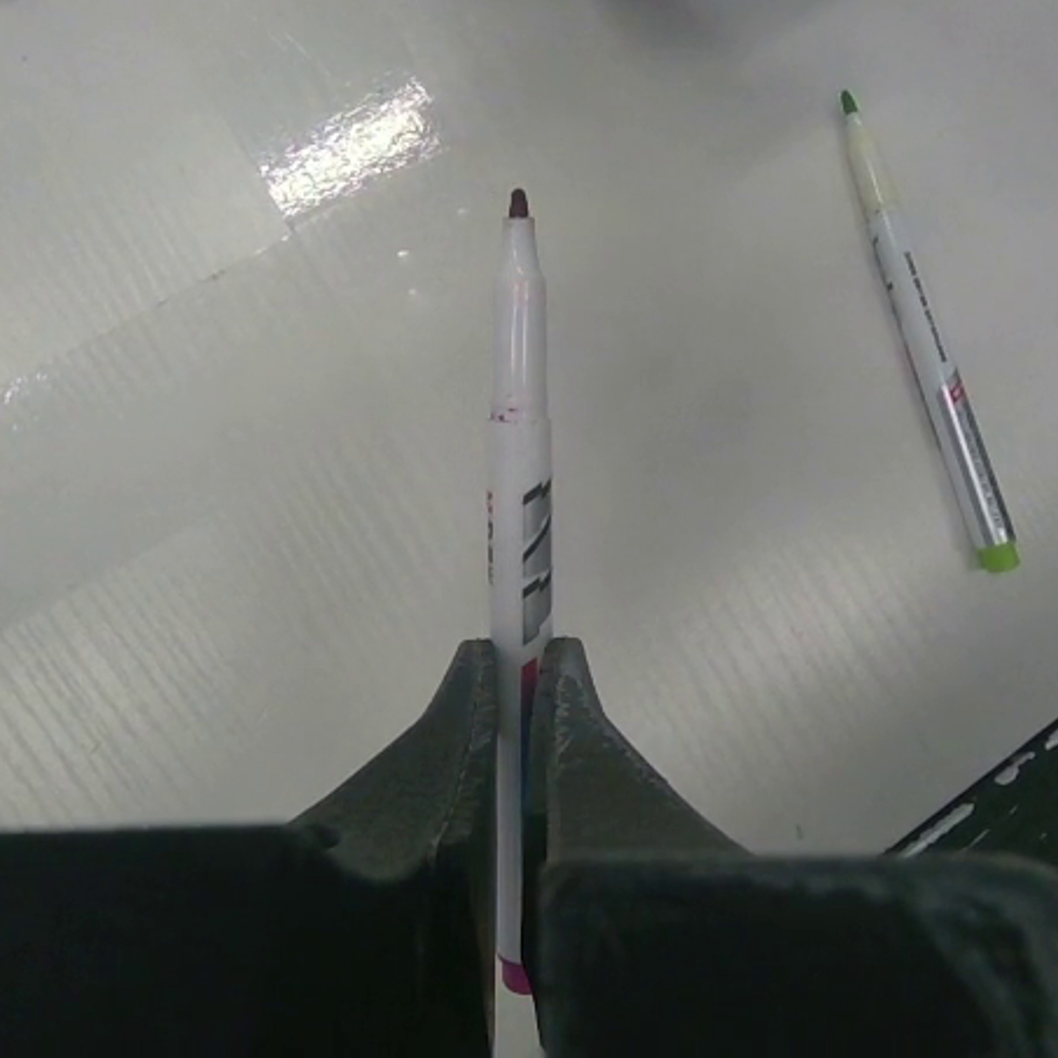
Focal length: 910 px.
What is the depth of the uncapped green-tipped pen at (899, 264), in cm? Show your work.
Actual size: about 13.5 cm
Edges: (842, 92), (1002, 570)
Size in pixels = sqrt((1002 - 842)^2 + (570 - 92)^2) = 504 px
Depth = focal length * actual size / size in pixels = 910 * 13.5 / 504 = 24.4 cm
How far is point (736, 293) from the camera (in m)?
0.236
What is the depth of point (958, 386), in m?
0.240
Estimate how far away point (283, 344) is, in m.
0.214
